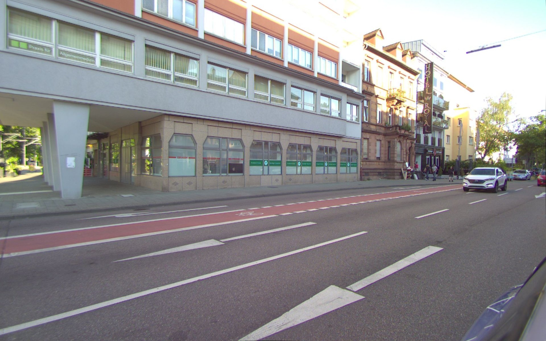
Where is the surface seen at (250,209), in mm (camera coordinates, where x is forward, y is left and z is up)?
(10233, 701, -1469)

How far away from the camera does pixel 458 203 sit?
12161 mm

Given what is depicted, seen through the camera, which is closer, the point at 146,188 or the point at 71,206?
the point at 71,206

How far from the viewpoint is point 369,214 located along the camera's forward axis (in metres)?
9.22

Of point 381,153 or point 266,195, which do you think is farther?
point 381,153

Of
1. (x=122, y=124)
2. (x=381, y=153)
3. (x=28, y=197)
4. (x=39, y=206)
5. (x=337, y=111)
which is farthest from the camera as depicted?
(x=381, y=153)

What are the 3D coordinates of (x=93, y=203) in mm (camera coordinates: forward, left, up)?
(10754, 6704, -1344)

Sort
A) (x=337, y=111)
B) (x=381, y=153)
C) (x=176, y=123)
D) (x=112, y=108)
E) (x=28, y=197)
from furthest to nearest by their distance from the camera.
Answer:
(x=381, y=153)
(x=337, y=111)
(x=176, y=123)
(x=112, y=108)
(x=28, y=197)

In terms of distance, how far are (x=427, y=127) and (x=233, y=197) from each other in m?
30.9

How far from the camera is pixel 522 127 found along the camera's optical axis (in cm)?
4599

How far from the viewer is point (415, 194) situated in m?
15.6

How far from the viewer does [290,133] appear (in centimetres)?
2106

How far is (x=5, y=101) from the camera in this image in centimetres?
1225

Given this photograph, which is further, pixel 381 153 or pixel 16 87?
pixel 381 153

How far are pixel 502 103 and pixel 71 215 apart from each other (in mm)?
56360

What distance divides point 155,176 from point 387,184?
722 inches

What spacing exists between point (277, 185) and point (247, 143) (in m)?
3.41

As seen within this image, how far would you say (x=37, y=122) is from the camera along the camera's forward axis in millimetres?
18842

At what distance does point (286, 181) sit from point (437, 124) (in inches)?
1182

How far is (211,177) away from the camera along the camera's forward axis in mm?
16781

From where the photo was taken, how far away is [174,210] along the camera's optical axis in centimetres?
1015

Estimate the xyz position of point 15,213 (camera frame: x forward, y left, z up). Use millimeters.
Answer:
(8735, 7862, -1376)

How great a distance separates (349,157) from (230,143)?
13.9 meters
